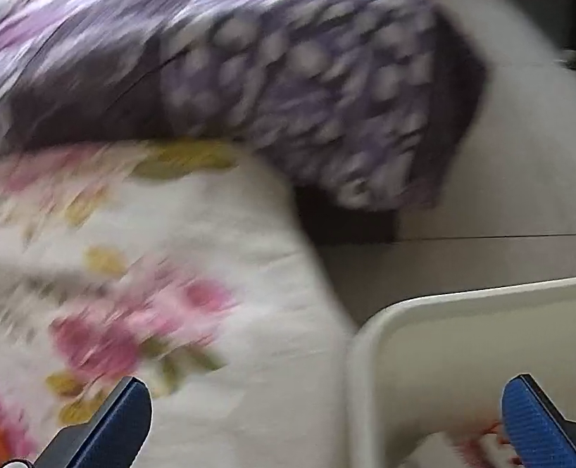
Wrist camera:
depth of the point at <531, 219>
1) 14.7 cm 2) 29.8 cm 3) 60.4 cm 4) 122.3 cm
3
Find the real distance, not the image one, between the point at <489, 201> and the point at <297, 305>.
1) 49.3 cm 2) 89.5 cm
1
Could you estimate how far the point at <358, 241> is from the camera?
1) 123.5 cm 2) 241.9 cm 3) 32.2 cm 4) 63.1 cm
4
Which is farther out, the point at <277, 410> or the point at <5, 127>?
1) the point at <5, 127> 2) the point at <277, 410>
1
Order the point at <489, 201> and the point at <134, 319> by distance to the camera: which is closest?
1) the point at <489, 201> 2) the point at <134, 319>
2
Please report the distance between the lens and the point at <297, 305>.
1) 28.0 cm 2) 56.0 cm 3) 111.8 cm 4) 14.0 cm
1
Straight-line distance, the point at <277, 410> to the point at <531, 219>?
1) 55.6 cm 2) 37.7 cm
1
